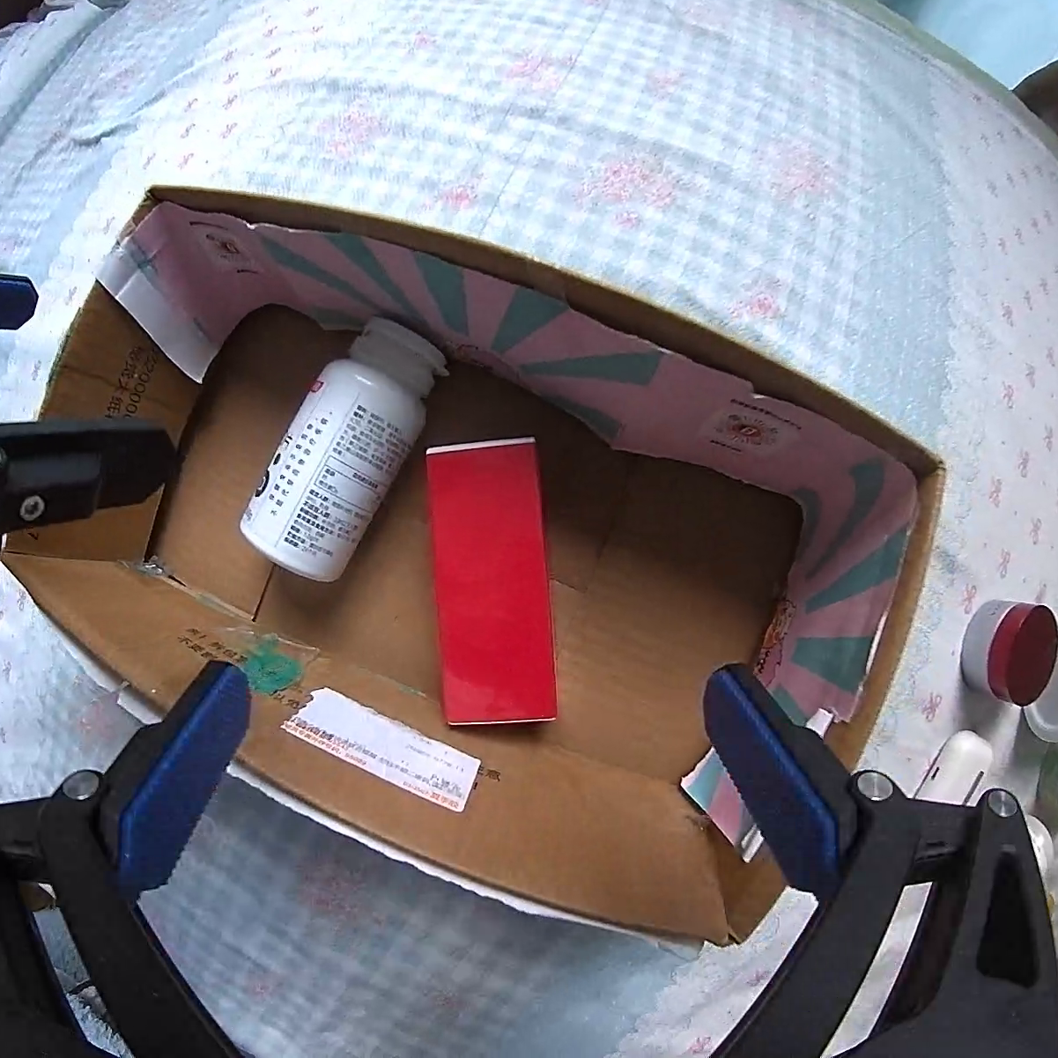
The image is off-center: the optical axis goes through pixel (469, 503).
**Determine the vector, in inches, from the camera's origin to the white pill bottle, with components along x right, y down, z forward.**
-1.8, -0.7, 7.7

